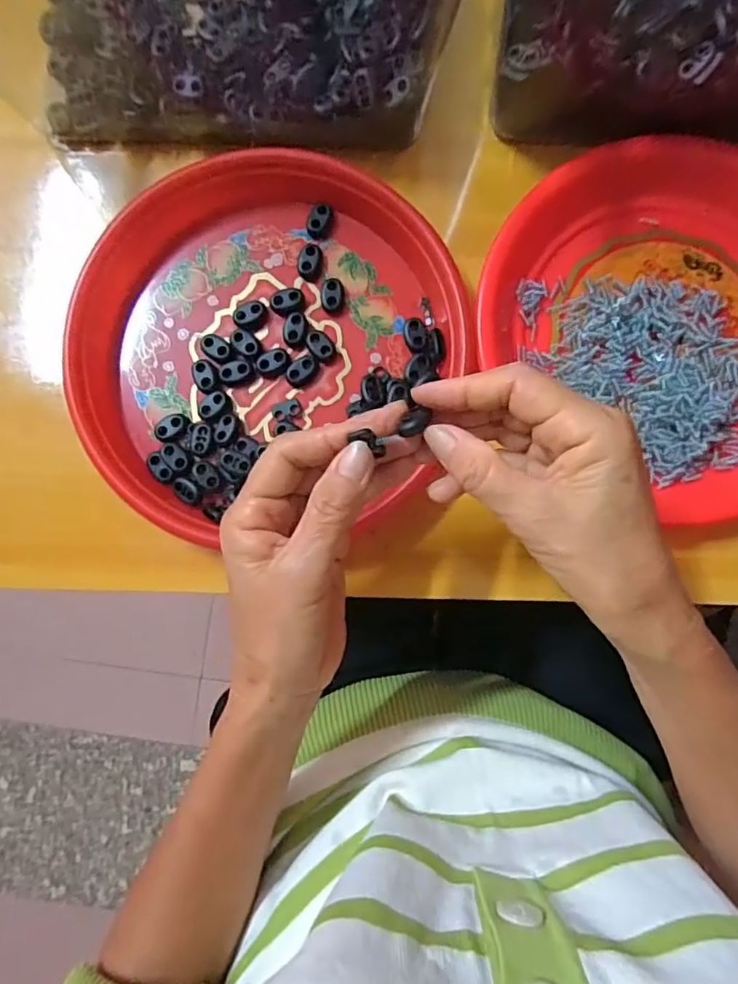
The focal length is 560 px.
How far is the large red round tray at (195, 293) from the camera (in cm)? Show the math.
Edge pixels: (89, 461), (428, 222)
Real span ≈ 25.6 cm
Span in the image = √((428 - 89)² + (461 - 222)²) = 415 px
Distance from the camera = focal length × real span / span in the image = 560 × 25.6 / 415 = 34.5 cm
